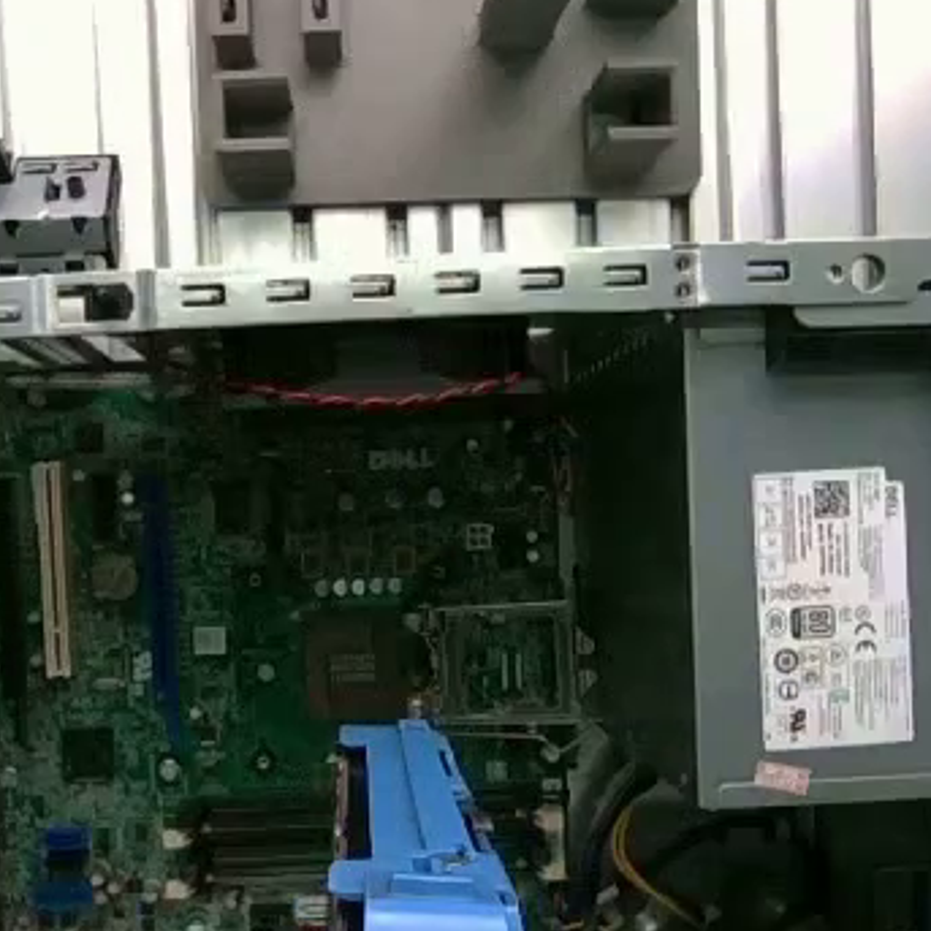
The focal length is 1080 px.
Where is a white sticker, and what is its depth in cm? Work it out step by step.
Position in the image: (831, 525)
Edges: (827, 469), (839, 746)
Apparent size = sqrt((839 - 827)^2 + (746 - 469)^2) = 277 px
Real size: about 7.7 cm
Distance = focal length * real size / apparent size = 1080 * 7.7 / 277 = 30.0 cm
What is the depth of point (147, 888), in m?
0.441
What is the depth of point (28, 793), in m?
0.440
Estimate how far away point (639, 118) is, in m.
0.429
